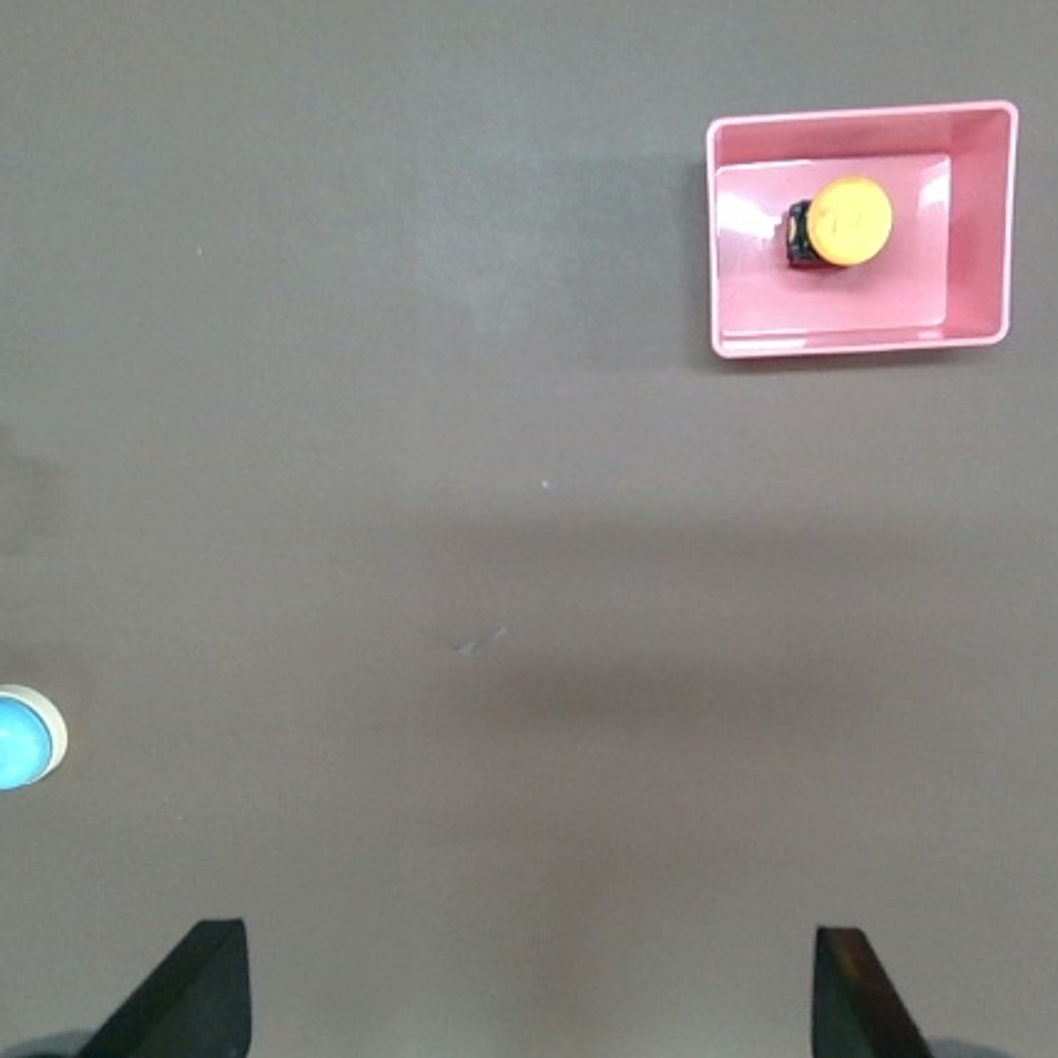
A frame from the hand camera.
- Determine whether the pink bin located at (984, 250) is wider than 10 inches. Write 1 for yes and 0 for no.
- 0
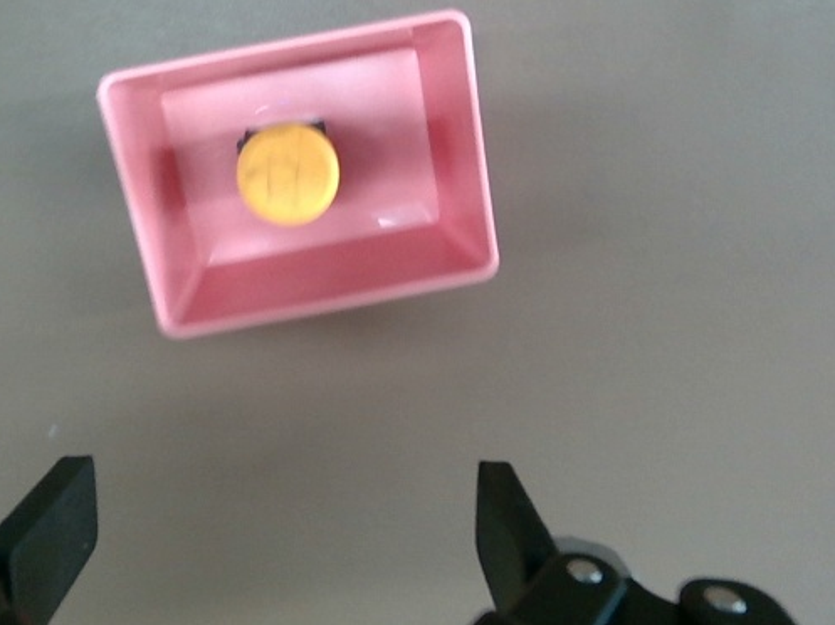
- Determine whether the yellow button located at (289, 172) is wider than 4 inches. Write 1 for yes and 0 for no.
- 0
